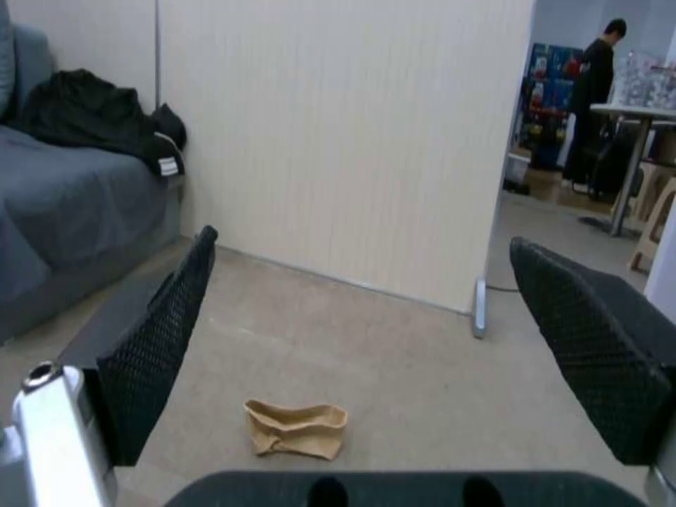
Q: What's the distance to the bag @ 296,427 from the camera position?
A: It's roughly 658 mm from the lens.
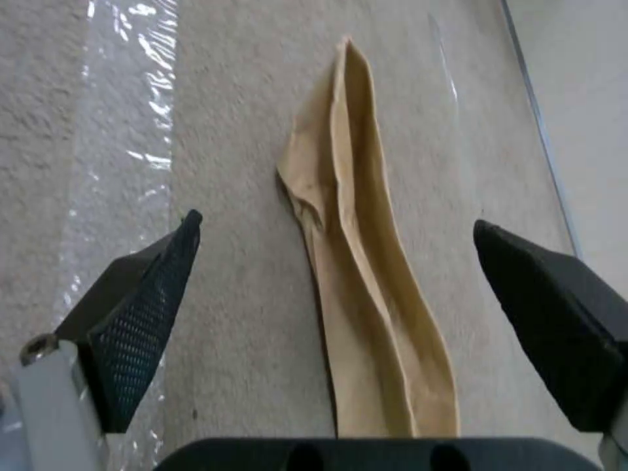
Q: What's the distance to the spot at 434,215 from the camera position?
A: It's roughly 305 mm from the lens.
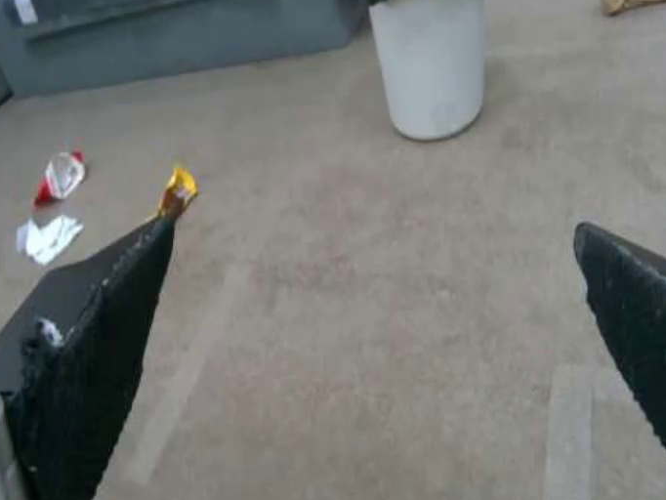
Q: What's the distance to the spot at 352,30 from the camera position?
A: It's roughly 1403 mm from the lens.
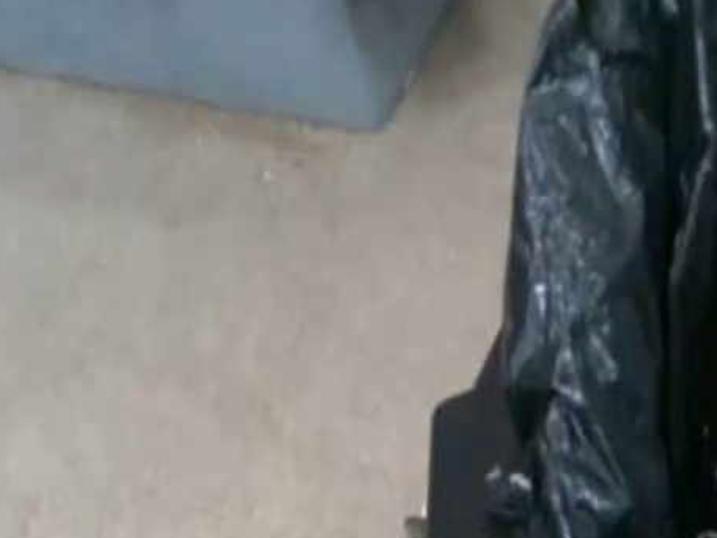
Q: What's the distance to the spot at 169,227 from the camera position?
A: It's roughly 751 mm from the lens.
